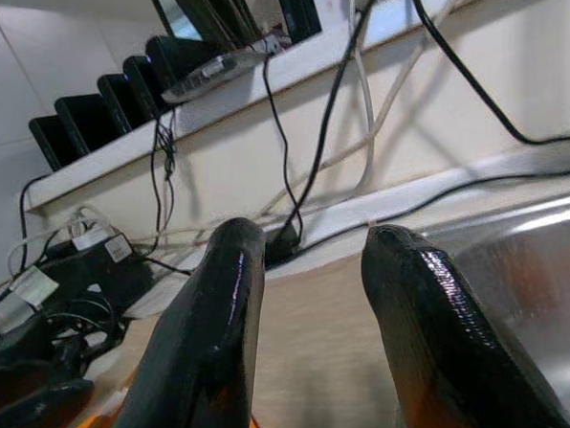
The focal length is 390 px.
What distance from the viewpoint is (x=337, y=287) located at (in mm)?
374

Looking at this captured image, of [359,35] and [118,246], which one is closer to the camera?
[359,35]

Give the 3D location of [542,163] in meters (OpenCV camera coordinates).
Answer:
(0.281, -0.055, 0.414)

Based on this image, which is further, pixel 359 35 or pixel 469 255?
pixel 359 35

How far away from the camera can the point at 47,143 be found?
0.69 metres

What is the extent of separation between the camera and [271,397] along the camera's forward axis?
0.878 feet

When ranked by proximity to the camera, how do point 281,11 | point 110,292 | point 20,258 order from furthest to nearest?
point 20,258, point 110,292, point 281,11

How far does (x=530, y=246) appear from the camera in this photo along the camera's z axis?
35.4cm

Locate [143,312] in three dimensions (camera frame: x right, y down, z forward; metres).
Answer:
(-0.203, 0.142, 0.553)

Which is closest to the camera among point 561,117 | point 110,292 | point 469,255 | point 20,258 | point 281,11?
point 469,255

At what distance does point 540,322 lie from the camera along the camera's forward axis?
0.36 meters

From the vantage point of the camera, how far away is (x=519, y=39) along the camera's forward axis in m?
0.39

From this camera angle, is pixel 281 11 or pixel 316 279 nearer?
pixel 316 279

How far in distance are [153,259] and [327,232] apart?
0.29 m

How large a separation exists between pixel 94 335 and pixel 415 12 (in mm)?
546

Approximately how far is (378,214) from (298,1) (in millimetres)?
293

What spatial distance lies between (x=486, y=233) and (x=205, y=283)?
362mm

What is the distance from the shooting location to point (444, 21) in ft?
1.31

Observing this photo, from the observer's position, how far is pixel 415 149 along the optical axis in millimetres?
466

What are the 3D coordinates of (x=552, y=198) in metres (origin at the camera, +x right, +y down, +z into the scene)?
(0.256, -0.015, 0.364)

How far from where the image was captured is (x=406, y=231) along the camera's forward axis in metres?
0.09

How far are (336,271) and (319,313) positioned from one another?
0.07 meters

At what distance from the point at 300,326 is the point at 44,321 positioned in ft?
1.12
